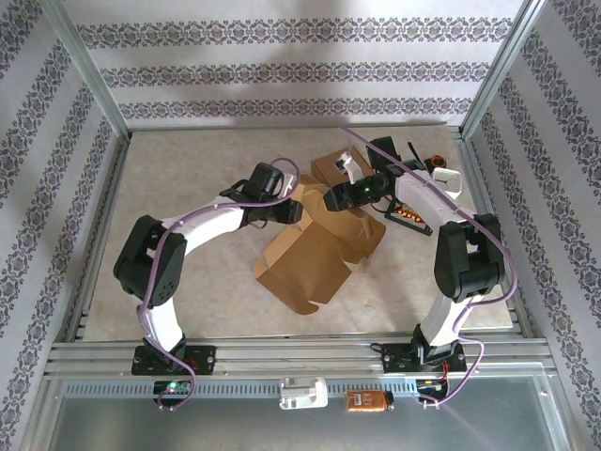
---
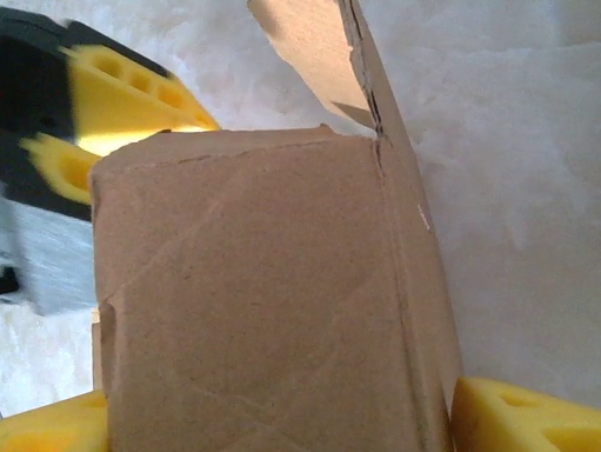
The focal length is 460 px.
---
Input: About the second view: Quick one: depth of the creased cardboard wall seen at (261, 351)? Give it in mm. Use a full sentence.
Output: From where the picture was taken, the creased cardboard wall seen at (261, 351) is about 72 mm away.
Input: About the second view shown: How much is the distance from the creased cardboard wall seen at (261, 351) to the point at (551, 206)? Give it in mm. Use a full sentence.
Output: The estimated distance from the point at (551, 206) to the creased cardboard wall seen at (261, 351) is 168 mm.
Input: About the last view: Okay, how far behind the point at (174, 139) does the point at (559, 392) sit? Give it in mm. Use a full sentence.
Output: The offset in depth of the point at (559, 392) relative to the point at (174, 139) is 93 mm.
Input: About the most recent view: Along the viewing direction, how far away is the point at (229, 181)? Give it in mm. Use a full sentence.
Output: The distance between the camera and the point at (229, 181) comes out to 78 mm.
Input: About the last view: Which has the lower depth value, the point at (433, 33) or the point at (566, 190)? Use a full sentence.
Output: Between the point at (433, 33) and the point at (566, 190), the one that comes first in depth is the point at (566, 190).
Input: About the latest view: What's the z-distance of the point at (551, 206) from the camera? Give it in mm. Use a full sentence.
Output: Looking through the camera, the point at (551, 206) is about 193 mm away.
